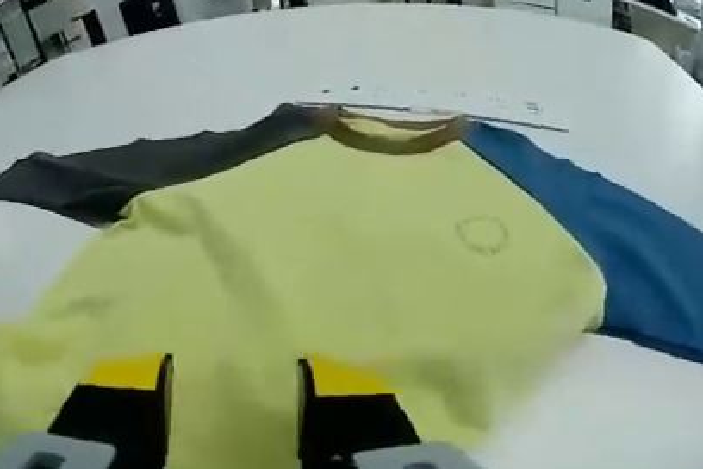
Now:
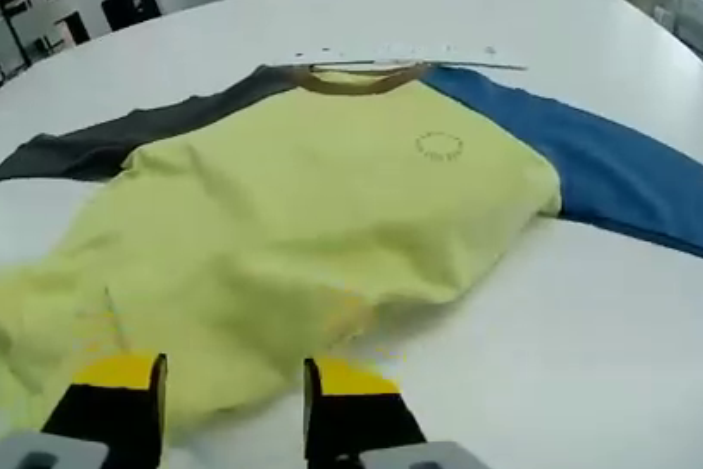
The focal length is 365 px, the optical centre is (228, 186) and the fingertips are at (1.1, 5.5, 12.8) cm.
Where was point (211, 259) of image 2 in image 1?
[212, 349]
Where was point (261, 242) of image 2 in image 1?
[271, 336]
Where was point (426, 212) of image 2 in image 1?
[463, 323]
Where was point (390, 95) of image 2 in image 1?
[429, 158]
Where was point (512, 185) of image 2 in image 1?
[557, 293]
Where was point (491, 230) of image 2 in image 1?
[532, 350]
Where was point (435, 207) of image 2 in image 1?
[473, 317]
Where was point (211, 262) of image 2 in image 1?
[212, 354]
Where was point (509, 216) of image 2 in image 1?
[551, 333]
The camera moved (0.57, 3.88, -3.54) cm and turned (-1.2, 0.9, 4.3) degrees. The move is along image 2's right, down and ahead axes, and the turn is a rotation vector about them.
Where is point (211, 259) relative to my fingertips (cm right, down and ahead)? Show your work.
Match in image 1: (212, 349)
Lens distortion: too large to triangulate
Depth by eye ≈ 19.2 cm
Right of the camera = (x − centre x) × depth / focal length = (211 − 228) × 19.2 / 365 = -0.9 cm
Down from the camera = (y − centre y) × depth / focal length = (259 − 186) × 19.2 / 365 = 3.8 cm
Offset = (right, down, depth) − fingertips = (-0.9, 3.8, 19.2) − (1.1, 5.5, 12.8) = (-2.0, -1.7, 6.4) cm
Would the fingertips close on that exact spot? no
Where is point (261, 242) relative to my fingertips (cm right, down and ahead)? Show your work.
Match in image 1: (271, 336)
Lens distortion: too large to triangulate
Depth by eye ≈ 19.9 cm
Right of the camera = (x − centre x) × depth / focal length = (261 − 228) × 19.9 / 365 = 1.8 cm
Down from the camera = (y − centre y) × depth / focal length = (242 − 186) × 19.9 / 365 = 3.1 cm
Offset = (right, down, depth) − fingertips = (1.8, 3.1, 19.9) − (1.1, 5.5, 12.8) = (0.7, -2.4, 7.1) cm
Would the fingertips close on that exact spot? no
